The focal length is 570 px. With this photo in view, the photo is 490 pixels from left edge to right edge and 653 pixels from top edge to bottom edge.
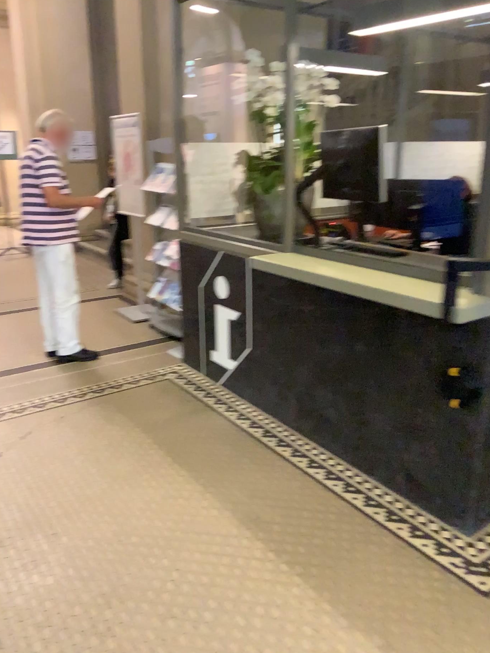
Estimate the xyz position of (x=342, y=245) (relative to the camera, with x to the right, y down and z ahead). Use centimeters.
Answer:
(54, -44, 312)

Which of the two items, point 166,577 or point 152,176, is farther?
point 152,176

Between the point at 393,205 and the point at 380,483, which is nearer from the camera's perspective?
the point at 380,483

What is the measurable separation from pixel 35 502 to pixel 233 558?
0.97m

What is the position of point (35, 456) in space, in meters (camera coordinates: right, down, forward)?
(-1.08, 0.67, 2.93)

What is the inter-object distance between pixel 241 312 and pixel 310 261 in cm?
94

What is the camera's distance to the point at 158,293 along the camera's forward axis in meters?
4.94

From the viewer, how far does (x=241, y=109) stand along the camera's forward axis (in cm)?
439

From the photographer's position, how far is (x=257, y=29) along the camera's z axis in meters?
4.28

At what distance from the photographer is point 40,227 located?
12.9 ft

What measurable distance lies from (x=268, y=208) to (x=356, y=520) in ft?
6.00

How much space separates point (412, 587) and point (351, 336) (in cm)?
110

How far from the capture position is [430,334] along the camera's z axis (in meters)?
2.30

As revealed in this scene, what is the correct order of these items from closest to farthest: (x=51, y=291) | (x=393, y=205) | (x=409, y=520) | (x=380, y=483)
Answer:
1. (x=409, y=520)
2. (x=380, y=483)
3. (x=393, y=205)
4. (x=51, y=291)

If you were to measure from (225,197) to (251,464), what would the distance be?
75.5 inches

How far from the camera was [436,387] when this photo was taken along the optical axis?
2.31m

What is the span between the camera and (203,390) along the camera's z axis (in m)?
3.73

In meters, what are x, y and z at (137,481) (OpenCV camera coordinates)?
(-0.51, 0.73, 2.71)

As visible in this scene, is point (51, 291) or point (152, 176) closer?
point (51, 291)

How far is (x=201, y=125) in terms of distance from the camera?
178 inches

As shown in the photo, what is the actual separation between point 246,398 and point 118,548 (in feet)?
4.71

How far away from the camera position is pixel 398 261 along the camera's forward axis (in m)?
2.57

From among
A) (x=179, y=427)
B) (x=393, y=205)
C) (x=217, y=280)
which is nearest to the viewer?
(x=179, y=427)
